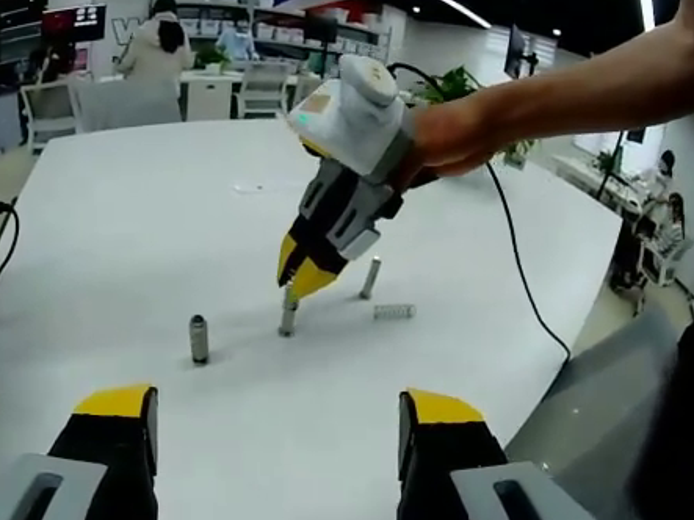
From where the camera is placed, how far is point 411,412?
0.098 metres

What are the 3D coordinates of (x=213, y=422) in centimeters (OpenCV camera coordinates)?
(-10.4, 13.7, 23.5)

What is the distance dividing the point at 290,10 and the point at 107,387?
20.355ft

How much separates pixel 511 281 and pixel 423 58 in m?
7.175

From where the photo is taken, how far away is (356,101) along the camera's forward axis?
0.187 m

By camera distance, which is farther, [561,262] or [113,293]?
[561,262]

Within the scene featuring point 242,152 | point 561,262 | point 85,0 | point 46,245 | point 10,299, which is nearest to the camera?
point 10,299

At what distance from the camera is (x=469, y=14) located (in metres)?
4.559

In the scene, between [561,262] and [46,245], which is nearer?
[46,245]

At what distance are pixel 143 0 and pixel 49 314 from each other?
19.760 feet

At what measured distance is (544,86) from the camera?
210mm

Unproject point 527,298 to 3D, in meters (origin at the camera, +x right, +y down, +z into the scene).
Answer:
(0.307, 0.067, 0.498)

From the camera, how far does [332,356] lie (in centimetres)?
32.8

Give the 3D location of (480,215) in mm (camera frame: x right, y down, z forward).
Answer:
(327, -102, 755)

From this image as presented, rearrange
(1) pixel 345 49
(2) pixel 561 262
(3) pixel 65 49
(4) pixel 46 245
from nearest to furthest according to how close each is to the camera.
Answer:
(4) pixel 46 245, (2) pixel 561 262, (3) pixel 65 49, (1) pixel 345 49

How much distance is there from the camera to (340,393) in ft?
0.961

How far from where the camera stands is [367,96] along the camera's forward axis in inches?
7.23

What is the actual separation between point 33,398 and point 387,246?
1.688 feet

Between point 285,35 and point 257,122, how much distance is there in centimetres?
492.5

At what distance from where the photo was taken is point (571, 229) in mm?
883

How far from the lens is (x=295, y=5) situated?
15.364ft

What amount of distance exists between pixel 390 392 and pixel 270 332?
138 millimetres

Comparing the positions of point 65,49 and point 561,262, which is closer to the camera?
point 561,262
